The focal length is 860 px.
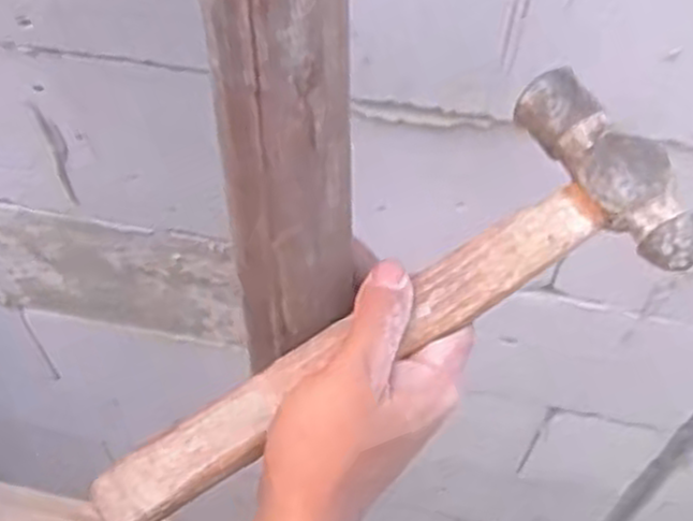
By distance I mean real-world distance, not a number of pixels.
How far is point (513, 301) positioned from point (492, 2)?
1.011ft

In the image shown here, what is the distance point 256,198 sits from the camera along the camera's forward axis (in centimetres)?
35.5

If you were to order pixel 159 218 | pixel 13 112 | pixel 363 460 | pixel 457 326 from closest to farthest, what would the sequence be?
pixel 363 460
pixel 457 326
pixel 13 112
pixel 159 218

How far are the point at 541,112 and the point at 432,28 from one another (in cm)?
12.8

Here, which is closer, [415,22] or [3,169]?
[415,22]

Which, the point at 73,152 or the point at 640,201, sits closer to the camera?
the point at 640,201

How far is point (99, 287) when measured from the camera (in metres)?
0.861

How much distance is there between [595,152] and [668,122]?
0.535 ft

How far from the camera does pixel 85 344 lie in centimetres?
113.2

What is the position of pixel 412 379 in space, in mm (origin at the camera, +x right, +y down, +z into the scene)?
(28, 52, 376)

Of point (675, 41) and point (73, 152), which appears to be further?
point (73, 152)

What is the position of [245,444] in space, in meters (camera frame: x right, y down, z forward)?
(-0.046, 0.083, 0.382)

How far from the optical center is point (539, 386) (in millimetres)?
859

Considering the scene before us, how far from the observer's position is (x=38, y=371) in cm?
112.8

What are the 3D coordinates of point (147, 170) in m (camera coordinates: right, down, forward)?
(-0.162, -0.073, 0.690)

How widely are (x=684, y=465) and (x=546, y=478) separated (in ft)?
0.529

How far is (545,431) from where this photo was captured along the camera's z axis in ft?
3.068

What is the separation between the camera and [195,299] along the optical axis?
84.5cm

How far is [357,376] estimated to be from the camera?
35.7 cm

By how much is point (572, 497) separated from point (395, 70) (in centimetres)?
70.7

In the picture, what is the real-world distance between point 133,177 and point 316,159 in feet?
1.276

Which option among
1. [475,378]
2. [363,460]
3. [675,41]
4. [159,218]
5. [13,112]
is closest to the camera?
[363,460]

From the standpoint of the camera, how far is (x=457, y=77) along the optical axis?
0.543 m
